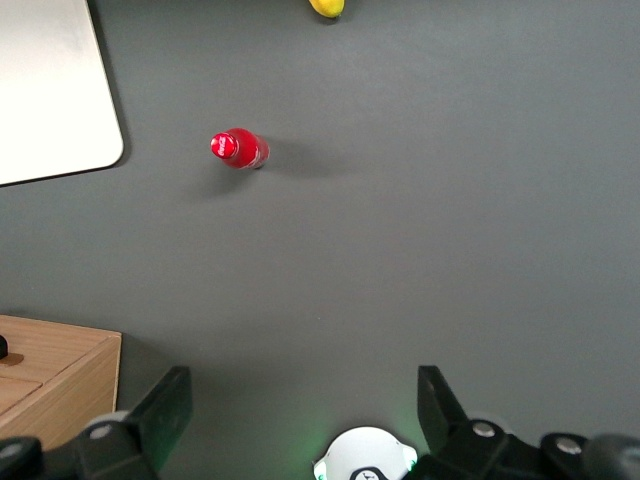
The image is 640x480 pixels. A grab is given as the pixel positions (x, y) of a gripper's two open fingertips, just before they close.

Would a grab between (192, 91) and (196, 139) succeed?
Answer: No

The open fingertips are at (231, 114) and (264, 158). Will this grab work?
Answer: No

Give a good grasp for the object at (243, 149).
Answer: [[232, 124], [239, 172]]

